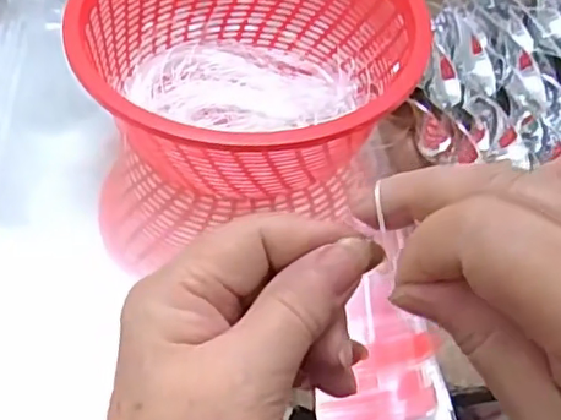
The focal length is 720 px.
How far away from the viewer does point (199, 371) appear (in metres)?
0.198

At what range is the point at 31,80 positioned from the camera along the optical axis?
1.452 feet

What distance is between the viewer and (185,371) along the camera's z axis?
0.651 ft

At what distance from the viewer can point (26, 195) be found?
0.389 metres

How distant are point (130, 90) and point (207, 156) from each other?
0.357 feet

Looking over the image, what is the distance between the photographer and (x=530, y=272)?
180 millimetres

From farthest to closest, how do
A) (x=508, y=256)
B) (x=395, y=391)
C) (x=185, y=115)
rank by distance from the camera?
(x=185, y=115) → (x=395, y=391) → (x=508, y=256)

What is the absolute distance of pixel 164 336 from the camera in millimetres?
204

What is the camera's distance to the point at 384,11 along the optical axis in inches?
16.31

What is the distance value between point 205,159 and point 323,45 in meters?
0.153

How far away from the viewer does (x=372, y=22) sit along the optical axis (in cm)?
42.6

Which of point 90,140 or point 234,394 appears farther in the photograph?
point 90,140

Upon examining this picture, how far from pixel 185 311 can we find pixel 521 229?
0.094 meters

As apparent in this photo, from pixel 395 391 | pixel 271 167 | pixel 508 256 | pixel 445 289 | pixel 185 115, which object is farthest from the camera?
pixel 185 115

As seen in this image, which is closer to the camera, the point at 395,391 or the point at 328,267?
the point at 328,267

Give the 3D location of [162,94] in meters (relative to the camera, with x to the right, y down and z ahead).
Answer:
(-0.071, -0.069, 0.429)

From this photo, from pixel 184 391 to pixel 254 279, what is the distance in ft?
0.146

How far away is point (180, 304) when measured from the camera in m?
0.209

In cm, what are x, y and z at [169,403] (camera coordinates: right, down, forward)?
(-3.0, 5.3, 19.4)

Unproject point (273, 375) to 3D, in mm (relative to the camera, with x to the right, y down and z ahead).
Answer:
(-2, 47, 204)

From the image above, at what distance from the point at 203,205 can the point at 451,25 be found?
0.202 meters

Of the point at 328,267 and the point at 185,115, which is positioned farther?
the point at 185,115
